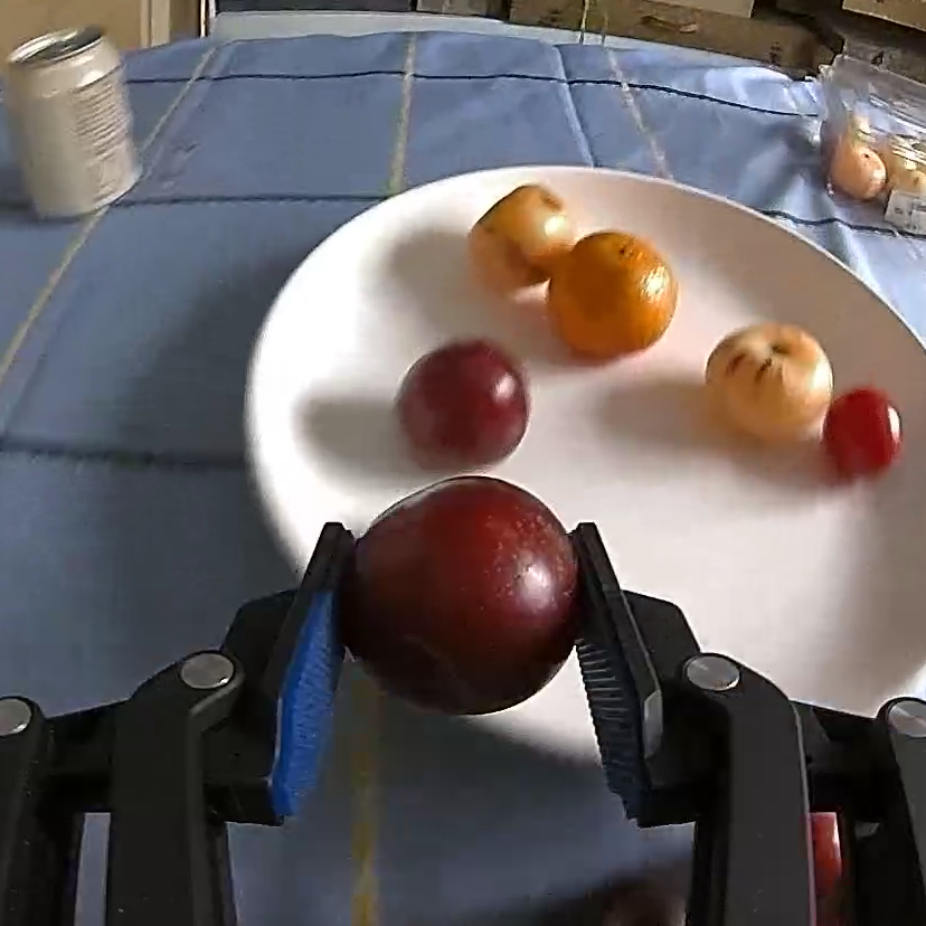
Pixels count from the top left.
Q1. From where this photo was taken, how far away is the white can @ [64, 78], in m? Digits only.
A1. 0.262

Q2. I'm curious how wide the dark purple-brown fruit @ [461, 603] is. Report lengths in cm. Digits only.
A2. 3.6

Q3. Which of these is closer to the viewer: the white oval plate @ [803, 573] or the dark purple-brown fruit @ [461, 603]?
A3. dark purple-brown fruit

